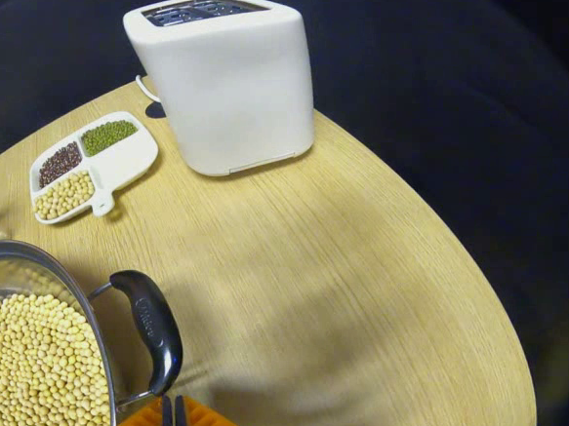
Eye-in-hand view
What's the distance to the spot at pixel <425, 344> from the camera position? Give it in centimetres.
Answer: 19 centimetres
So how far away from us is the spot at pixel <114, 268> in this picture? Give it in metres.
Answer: 0.22 metres
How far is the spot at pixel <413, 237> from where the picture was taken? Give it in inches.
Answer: 10 inches
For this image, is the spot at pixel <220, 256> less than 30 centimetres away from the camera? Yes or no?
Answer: yes
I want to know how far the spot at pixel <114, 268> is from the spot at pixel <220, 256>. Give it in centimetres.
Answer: 8 centimetres
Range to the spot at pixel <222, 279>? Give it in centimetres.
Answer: 21 centimetres
